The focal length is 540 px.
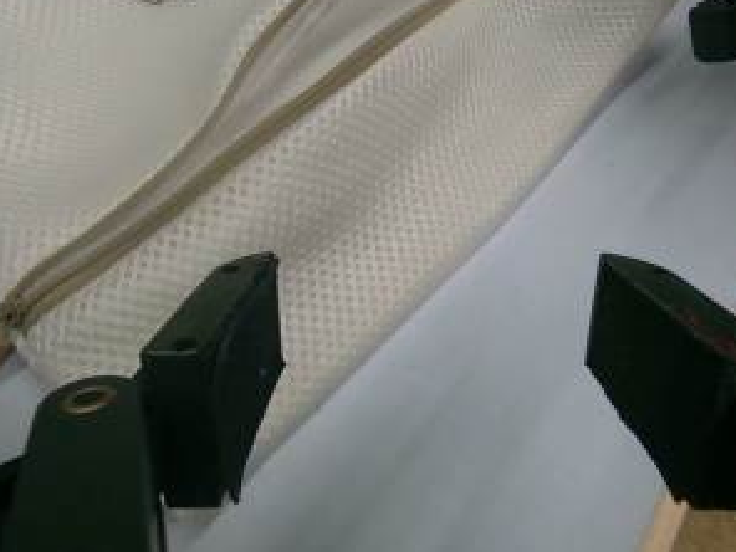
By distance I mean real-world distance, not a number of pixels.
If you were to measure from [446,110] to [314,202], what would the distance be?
7.0 cm

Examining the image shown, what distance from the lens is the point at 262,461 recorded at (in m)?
0.160

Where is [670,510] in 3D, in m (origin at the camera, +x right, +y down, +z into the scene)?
(0.092, 0.072, 0.162)

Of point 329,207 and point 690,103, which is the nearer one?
point 329,207

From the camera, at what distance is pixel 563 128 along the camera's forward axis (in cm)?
22.3

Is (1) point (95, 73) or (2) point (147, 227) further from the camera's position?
(1) point (95, 73)

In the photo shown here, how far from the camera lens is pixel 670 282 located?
8.2cm

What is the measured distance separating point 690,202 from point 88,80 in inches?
9.78

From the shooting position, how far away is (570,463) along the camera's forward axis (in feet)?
0.549

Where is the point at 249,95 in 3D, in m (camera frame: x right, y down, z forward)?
(-0.045, -0.070, 0.208)

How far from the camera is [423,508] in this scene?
0.518 feet

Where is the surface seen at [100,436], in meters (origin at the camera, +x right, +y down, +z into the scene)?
(-0.027, 0.016, 0.055)

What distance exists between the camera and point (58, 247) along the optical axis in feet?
0.571

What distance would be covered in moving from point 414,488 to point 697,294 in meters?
0.107

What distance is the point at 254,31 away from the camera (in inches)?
7.83

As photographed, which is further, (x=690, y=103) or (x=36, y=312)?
(x=690, y=103)

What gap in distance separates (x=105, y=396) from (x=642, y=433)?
0.075m

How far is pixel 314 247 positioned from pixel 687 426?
0.436 feet

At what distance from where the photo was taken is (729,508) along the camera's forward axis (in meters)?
0.069

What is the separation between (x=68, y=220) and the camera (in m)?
0.179
